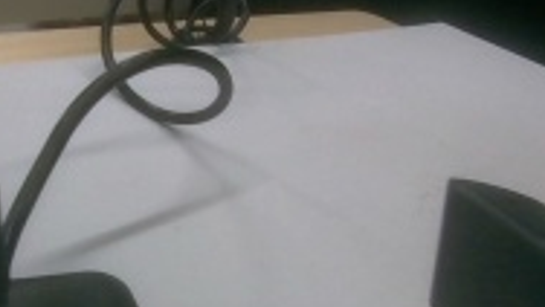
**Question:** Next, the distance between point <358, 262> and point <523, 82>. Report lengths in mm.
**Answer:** 370

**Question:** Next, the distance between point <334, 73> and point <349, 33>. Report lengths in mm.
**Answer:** 113

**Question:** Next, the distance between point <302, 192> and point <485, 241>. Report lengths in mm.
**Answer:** 246

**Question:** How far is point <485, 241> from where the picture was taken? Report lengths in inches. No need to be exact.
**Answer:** 4

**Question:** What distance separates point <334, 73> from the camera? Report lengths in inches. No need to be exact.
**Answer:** 20

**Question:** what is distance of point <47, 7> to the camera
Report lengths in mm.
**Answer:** 1529

